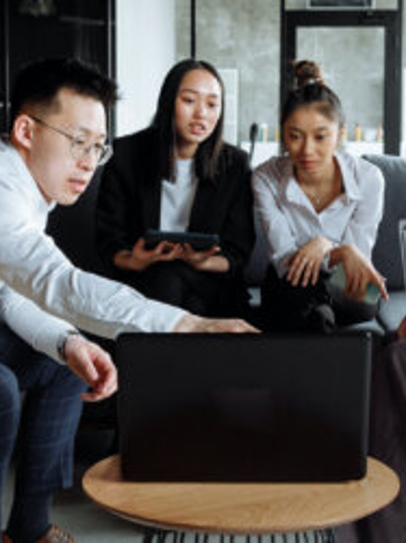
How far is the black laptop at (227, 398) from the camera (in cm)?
108.6
